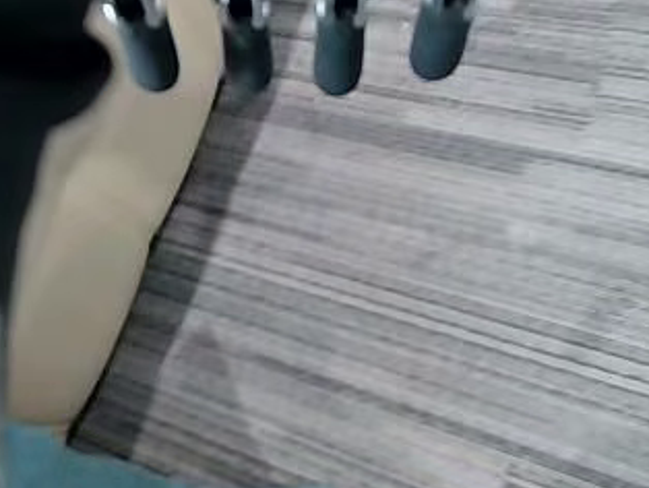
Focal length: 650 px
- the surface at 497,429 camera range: 58.3 centimeters
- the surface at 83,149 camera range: 52.6 centimeters
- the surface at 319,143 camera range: 70.1 centimeters
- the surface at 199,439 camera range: 63.0 centimeters
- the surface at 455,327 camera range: 61.2 centimeters
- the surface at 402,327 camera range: 62.2 centimeters
